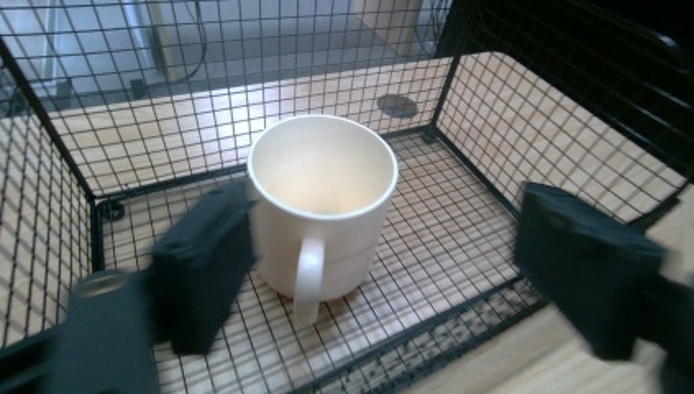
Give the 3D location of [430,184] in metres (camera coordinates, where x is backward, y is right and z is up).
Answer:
(-0.349, 0.082, 0.012)

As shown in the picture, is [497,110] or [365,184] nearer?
[365,184]

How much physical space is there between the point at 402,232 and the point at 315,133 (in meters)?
0.119

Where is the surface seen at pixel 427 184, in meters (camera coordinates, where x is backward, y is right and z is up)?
(-0.349, 0.079, 0.012)

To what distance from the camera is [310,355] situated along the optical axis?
237mm

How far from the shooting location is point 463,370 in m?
0.234

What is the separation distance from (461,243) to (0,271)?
34.5 cm

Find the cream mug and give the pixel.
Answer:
[322,204]

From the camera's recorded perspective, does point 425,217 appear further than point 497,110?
No

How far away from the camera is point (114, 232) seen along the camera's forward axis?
0.894 feet

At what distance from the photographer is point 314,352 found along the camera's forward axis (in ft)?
0.781

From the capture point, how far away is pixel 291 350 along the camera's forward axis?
23.8cm

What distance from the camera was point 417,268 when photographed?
0.282 meters

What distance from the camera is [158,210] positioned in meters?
0.295

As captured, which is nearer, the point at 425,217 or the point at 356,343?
the point at 356,343

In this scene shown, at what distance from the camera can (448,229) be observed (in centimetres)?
31.3

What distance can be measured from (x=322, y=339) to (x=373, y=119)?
0.262 meters

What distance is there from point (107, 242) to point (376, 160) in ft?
0.689
